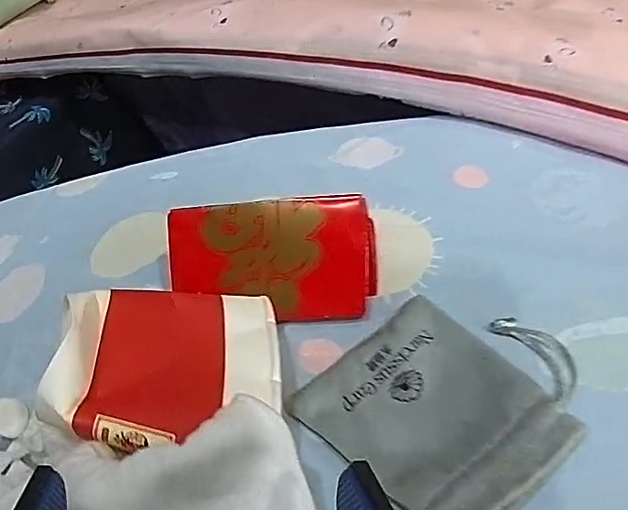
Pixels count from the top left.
In this picture, how far from the camera is point (605, 157) in centimeters?
30.0 cm
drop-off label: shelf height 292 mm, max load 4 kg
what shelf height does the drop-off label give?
The label gives a shelf height of 292 mm.
From the camera, how far is the red packet at (272, 258) in centimeters?
24.9 cm
distance from camera to the grey drawstring pouch at (437, 437) in centimeters?
20.0 cm
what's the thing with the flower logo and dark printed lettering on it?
a grey drawstring pouch
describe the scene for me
Several small items are lying on a light blue cloth with a planet-like pattern. There's a shiny red item with gold decoration, a red and cream packet, a grey pouch and some white material in front. Two dark gripper tips show at the bottom edge, and a pink fabric item runs across the top.
Q: distance between the grey drawstring pouch at (437, 437) and the red packet at (272, 258) in centimeters?
10.4 cm
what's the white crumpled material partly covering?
the red and cream packet
